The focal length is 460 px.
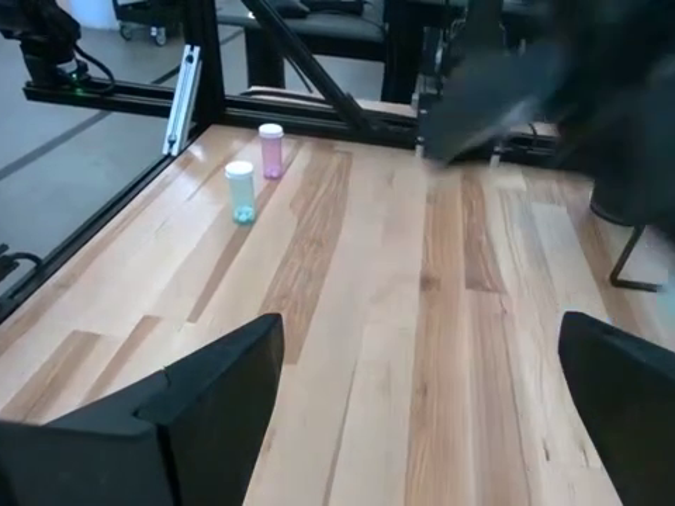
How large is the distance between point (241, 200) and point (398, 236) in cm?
16.8

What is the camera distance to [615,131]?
0.498 feet

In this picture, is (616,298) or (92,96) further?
(92,96)

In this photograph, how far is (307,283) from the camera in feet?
1.383

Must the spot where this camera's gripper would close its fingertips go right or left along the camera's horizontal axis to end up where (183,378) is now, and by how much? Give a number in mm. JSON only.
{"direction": "left", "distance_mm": 45}

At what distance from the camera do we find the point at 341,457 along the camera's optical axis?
0.291 m

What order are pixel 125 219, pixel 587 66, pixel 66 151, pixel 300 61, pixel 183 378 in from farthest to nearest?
1. pixel 66 151
2. pixel 300 61
3. pixel 125 219
4. pixel 587 66
5. pixel 183 378

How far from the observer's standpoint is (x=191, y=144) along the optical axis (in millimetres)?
642

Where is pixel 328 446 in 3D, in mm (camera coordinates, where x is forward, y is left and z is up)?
(297, 5, -126)

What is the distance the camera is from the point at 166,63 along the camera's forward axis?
343.4 cm

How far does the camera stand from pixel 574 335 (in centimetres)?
9.4

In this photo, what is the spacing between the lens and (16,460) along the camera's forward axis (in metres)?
0.040

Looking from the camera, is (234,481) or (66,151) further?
(66,151)

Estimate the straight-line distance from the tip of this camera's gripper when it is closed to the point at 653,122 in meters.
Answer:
0.114

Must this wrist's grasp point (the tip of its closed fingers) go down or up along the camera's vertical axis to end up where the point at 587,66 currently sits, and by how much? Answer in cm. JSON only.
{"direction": "up", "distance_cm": 8.2}

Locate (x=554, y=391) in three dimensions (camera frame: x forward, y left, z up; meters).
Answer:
(0.332, -0.166, -0.106)

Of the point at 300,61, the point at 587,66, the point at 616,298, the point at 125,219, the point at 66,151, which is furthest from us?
the point at 66,151

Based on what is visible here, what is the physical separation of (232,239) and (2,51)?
4.142m

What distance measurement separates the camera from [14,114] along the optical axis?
8.988 feet

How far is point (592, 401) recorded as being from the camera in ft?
0.284

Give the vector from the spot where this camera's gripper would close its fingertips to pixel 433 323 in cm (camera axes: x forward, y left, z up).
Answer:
(27.8, -6.2, -4.2)

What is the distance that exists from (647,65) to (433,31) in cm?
88.0

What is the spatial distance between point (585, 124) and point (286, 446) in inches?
10.00

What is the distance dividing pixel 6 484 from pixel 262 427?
0.057 m

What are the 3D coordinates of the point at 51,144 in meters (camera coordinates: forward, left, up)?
(2.474, 1.461, 0.559)

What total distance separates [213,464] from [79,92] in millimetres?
799

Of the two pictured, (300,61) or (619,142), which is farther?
(300,61)
